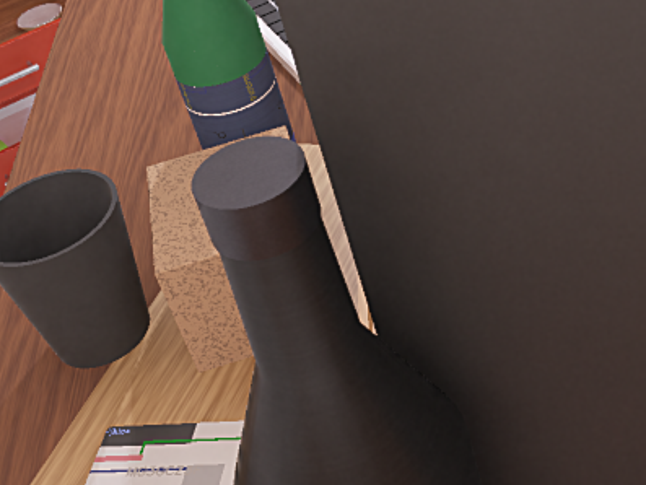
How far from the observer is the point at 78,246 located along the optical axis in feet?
2.134

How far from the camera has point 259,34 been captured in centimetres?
71.5

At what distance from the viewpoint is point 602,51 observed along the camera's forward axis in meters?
0.293

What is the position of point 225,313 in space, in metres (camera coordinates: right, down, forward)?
(-0.055, 0.040, 0.665)

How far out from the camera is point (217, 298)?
0.658 meters

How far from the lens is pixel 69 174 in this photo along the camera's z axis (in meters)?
0.711

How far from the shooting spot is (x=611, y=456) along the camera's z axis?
15.65 inches

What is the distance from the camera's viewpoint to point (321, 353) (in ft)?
1.041

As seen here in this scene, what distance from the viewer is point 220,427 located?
65.1cm

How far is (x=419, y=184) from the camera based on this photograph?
339 mm
